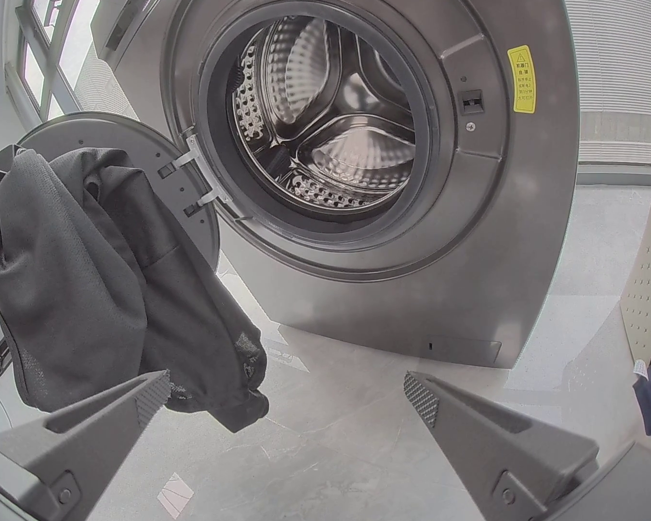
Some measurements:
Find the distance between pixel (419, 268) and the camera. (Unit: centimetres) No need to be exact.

Looks like 34 centimetres.

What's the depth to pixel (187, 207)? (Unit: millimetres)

About 363 millimetres.

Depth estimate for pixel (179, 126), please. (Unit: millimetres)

331 millimetres or so.

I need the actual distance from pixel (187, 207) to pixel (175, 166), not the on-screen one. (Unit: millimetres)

70 millimetres or so.

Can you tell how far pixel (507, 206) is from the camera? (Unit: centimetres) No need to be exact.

Pixel (507, 206) sits about 23 centimetres away.

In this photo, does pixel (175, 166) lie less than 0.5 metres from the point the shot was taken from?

Yes.

